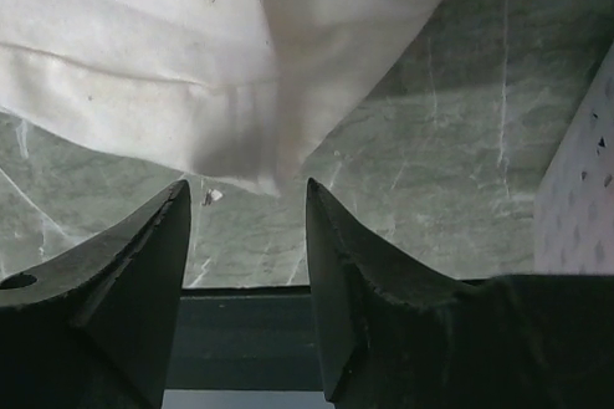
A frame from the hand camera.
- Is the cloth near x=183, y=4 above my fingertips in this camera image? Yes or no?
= Yes
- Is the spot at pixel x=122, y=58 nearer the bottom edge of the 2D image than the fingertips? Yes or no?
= No
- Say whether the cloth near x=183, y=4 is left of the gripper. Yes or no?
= Yes
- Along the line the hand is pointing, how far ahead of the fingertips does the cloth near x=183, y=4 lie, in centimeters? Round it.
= 3
